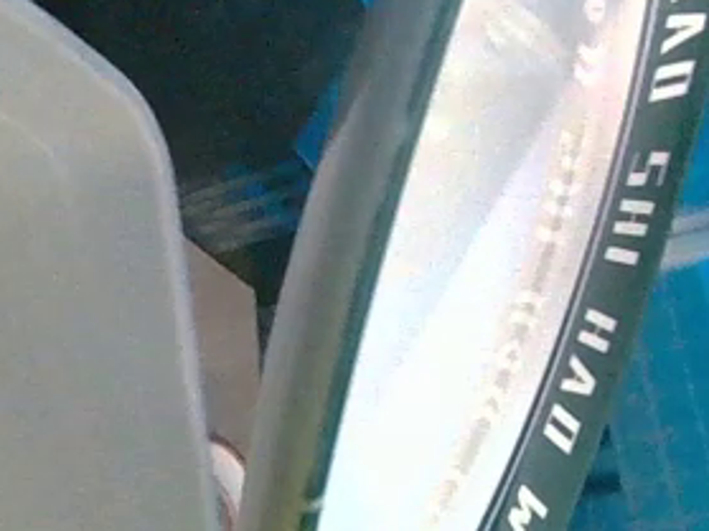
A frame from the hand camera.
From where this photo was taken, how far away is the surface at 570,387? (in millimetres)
209 mm
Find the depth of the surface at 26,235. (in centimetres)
44.9 cm
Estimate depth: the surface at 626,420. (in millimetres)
910 mm
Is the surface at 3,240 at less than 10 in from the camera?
No
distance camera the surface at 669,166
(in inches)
8.2 in
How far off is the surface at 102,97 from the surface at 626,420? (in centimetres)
63.8 cm
